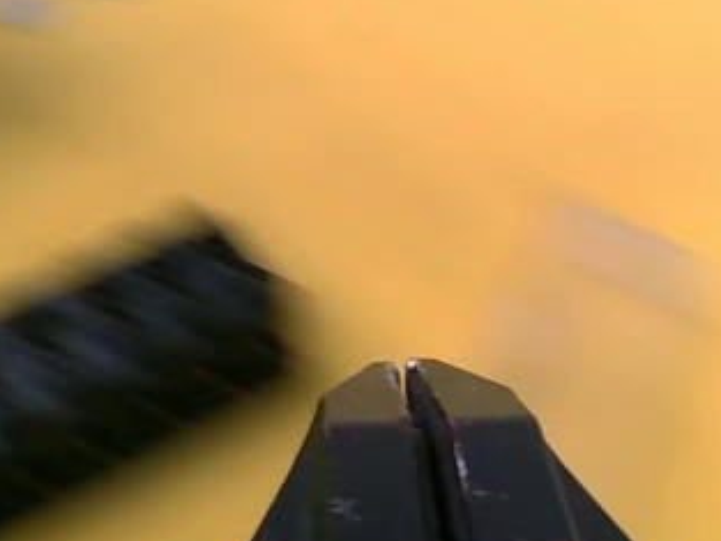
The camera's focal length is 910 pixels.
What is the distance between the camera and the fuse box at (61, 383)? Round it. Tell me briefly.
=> 19cm, roughly.
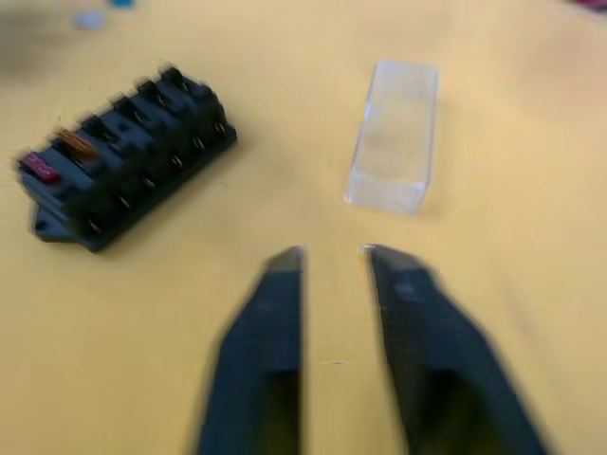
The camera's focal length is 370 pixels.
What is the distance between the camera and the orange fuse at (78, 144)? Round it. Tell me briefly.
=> 15cm, roughly.
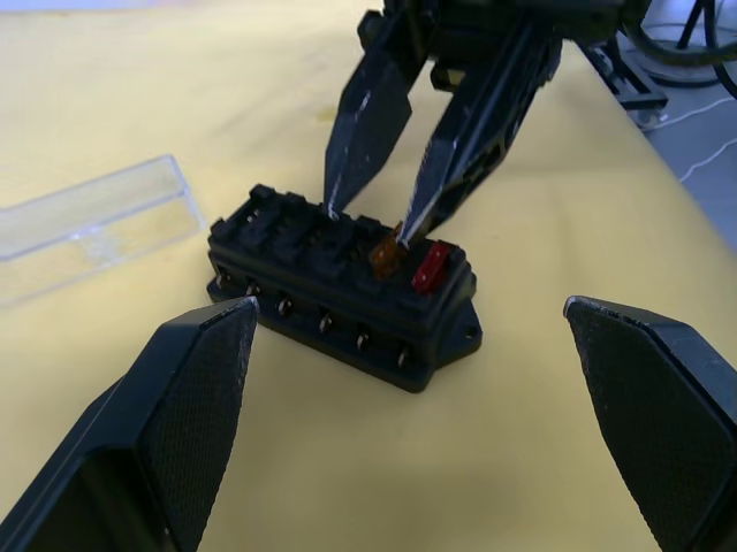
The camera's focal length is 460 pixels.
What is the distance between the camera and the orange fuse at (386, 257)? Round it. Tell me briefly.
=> 14cm, roughly.
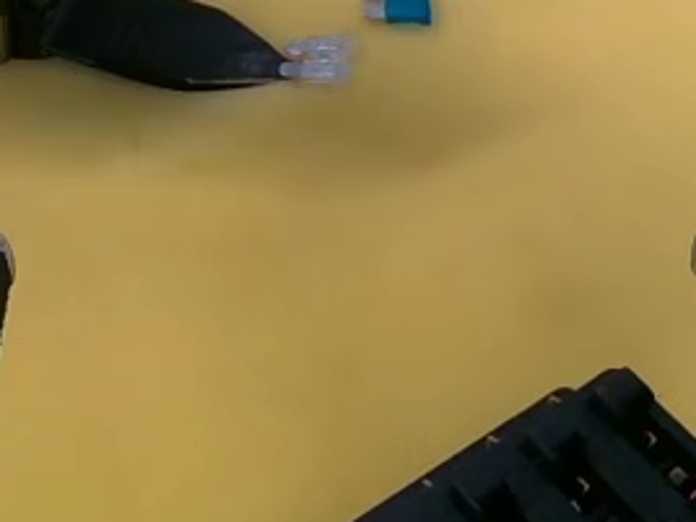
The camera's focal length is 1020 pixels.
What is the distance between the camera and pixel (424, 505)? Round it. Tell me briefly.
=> 16cm, roughly.
